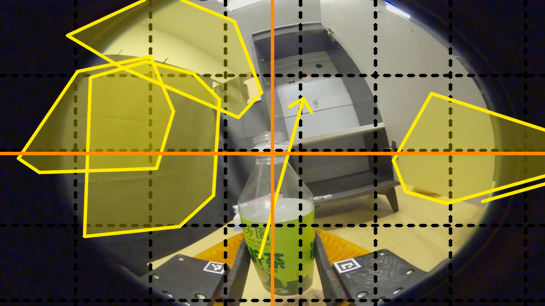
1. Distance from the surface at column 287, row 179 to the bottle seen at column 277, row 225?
About 3.9 centimetres, straight-line.
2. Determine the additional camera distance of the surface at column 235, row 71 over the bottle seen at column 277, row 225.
260.0 centimetres, approximately.
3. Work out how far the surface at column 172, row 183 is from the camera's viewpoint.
That's 80.0 centimetres.
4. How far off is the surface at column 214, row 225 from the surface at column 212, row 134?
That's roughly 85.5 centimetres.
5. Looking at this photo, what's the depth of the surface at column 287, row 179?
The depth is 10.7 centimetres.
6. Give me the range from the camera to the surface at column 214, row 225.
Depth: 92.9 centimetres.
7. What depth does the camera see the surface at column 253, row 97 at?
That's 124.0 centimetres.
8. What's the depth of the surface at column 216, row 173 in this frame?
It's 112.4 centimetres away.
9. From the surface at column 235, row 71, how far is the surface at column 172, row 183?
My estimate is 293.2 centimetres.
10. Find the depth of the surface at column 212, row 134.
That's 121.2 centimetres.
